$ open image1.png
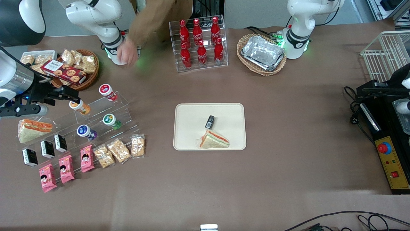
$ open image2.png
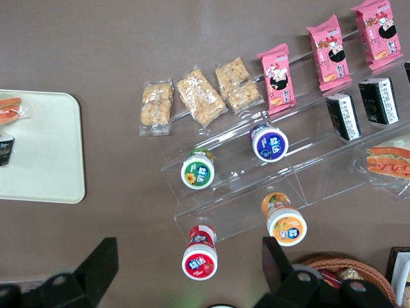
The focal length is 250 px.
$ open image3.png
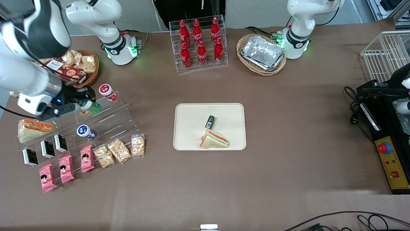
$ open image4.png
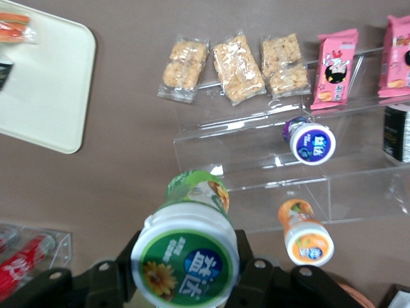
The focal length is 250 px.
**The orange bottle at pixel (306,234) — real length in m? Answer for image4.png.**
0.095 m, roughly.

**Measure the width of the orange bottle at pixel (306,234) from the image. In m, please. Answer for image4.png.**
About 0.051 m.

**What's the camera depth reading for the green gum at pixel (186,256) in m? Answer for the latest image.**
Its depth is about 0.118 m.

